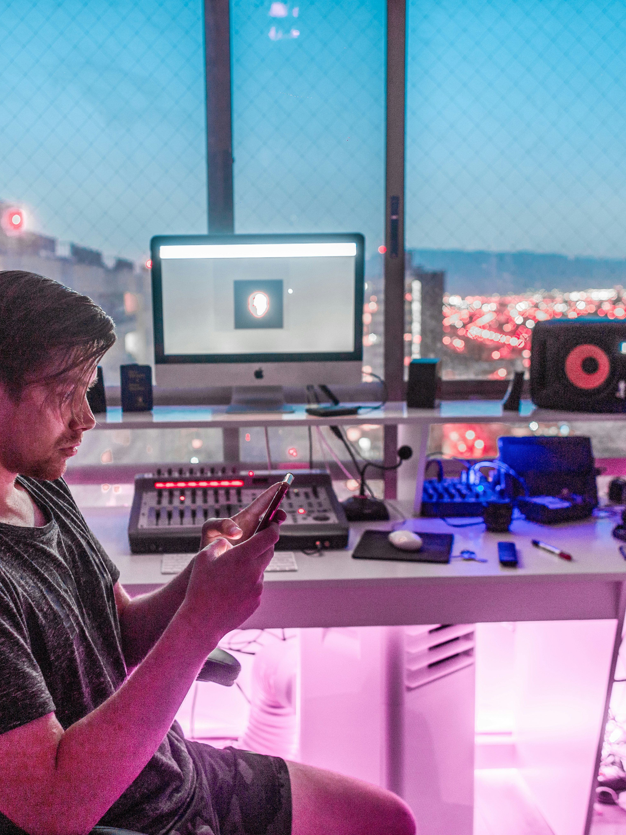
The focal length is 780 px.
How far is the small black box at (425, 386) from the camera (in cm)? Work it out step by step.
Opposite edges: (424, 358), (422, 408)
Real size ≈ 13.2 cm
Apparent size = √((424 - 422)² + (408 - 358)²) = 50 px
Depth = focal length × real size / apparent size = 780 × 13.2 / 50 = 205.9 cm
